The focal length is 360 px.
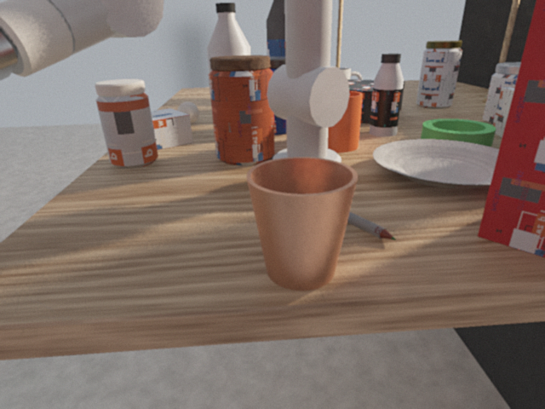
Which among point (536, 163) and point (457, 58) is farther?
point (457, 58)

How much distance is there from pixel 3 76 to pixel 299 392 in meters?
1.158

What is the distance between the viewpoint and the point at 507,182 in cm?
27.6

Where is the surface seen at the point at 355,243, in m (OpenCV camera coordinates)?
(0.070, 0.033, 0.302)

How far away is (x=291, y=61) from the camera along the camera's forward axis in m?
0.354

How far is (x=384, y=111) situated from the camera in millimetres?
586

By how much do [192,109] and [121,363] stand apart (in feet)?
3.290

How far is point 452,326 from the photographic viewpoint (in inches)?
9.86

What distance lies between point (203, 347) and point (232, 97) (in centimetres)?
111.2

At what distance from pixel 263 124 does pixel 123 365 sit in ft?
3.770

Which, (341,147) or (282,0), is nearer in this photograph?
(341,147)

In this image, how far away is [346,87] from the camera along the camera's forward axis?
36.9 cm

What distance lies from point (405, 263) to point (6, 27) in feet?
1.056

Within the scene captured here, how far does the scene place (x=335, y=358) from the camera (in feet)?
4.134

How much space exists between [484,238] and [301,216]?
0.605 feet

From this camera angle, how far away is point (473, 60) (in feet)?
3.827

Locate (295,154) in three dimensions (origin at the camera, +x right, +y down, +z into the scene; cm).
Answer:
(2.5, -5.4, 39.1)

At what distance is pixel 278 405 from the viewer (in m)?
1.107

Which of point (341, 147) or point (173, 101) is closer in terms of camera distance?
point (341, 147)

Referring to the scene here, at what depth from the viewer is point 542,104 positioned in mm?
246

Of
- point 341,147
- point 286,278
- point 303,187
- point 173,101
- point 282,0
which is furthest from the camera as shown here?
point 173,101

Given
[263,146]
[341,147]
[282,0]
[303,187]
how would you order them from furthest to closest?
1. [282,0]
2. [341,147]
3. [263,146]
4. [303,187]

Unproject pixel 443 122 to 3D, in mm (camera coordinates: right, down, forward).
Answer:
(282, -136, 595)
